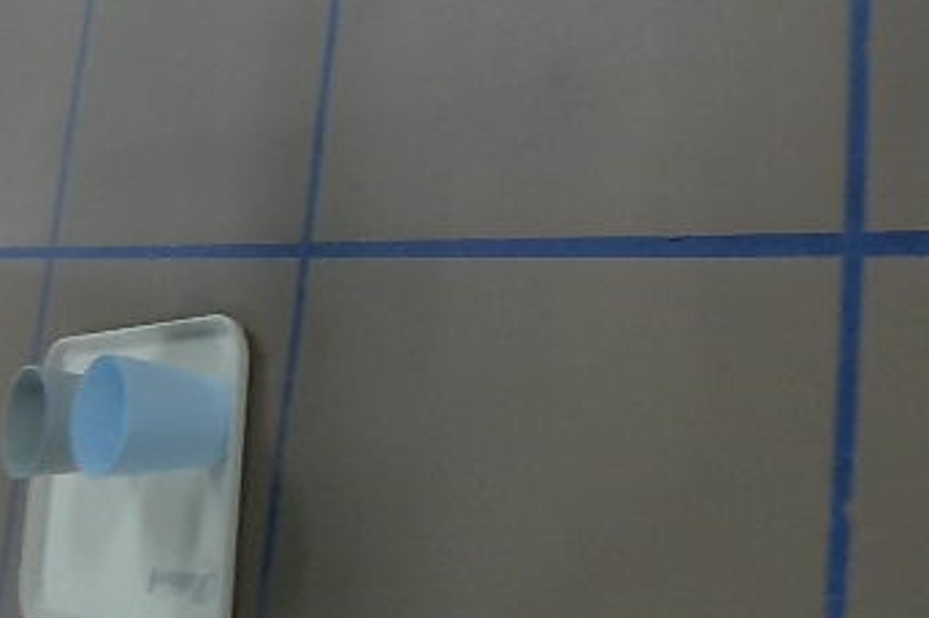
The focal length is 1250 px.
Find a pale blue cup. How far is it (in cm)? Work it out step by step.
Position in the image: (147, 418)
Edges: (71, 416), (228, 416)
Size in the image = 228 − 71 = 157 px
Physical size ≈ 10.1 cm
Depth = focal length × physical size / size in the image = 1250 × 10.1 / 157 = 80.4 cm
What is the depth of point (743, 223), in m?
0.544
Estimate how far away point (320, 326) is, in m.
0.767
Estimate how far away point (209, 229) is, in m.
0.889
